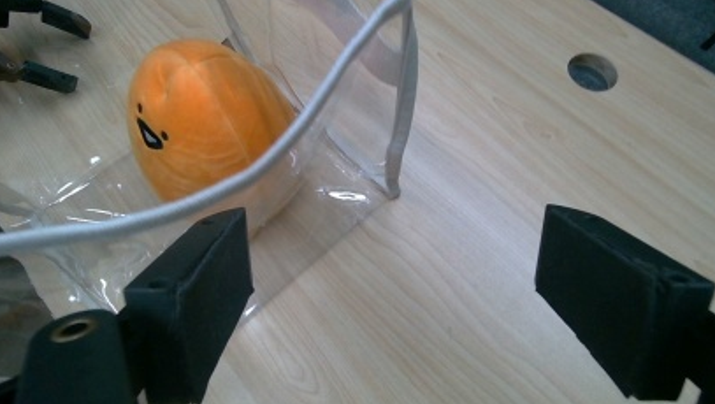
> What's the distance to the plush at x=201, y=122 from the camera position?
22.5 cm.
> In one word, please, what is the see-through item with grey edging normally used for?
Carrying
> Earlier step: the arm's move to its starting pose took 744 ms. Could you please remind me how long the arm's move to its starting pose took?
The move to the starting pose took 744 ms.
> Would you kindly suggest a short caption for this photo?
Smiling orange plush in a clear bag
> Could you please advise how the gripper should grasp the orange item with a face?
Squeeze gently around its sides
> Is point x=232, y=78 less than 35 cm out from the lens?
Yes.
